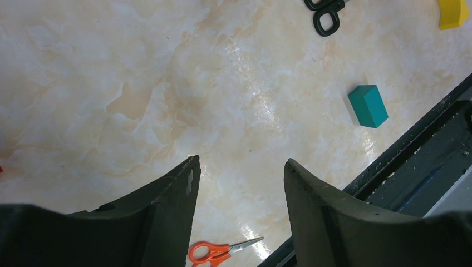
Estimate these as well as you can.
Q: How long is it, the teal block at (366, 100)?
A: 5.6 centimeters
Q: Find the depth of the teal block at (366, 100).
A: 29.0 centimeters
